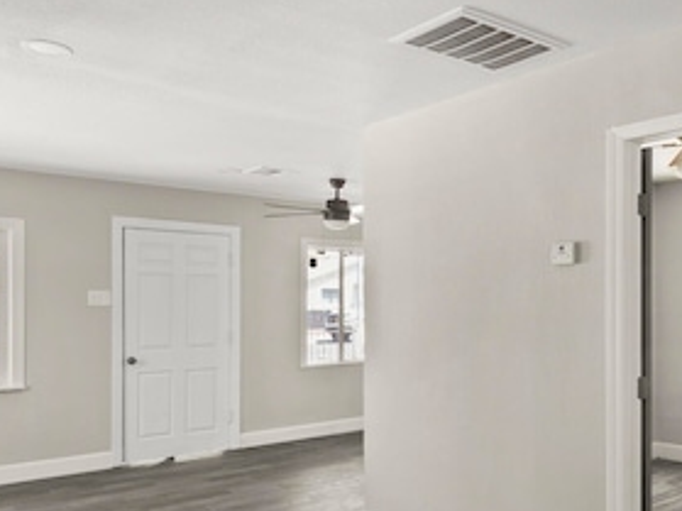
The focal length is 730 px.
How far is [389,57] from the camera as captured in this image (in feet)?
11.3

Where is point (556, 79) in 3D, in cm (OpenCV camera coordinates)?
(101, -82, 336)

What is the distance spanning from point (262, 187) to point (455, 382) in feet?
13.1

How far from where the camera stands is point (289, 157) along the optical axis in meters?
5.89

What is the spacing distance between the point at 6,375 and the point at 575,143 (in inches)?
209

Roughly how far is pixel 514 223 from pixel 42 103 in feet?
9.10

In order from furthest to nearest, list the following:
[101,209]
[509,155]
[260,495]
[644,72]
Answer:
[101,209]
[260,495]
[509,155]
[644,72]

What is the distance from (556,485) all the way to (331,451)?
14.2ft

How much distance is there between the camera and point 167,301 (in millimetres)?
7405

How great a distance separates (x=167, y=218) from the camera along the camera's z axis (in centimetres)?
745

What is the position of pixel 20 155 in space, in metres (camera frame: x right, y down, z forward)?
(-2.30, -0.72, 6.18)

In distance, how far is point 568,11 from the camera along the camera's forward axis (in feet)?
9.05

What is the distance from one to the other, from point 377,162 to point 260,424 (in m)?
4.09

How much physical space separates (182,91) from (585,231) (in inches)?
90.7

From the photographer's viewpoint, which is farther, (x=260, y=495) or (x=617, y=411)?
(x=260, y=495)

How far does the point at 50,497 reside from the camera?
6013mm

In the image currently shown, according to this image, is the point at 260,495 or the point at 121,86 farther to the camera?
the point at 260,495

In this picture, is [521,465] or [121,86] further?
[121,86]

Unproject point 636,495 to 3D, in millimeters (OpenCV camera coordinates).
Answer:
(1290, 1051, 2951)

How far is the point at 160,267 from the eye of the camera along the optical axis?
7.38 metres

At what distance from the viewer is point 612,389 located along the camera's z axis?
2992mm

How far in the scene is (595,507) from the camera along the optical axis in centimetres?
304

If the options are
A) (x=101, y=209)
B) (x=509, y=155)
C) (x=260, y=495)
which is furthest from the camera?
(x=101, y=209)
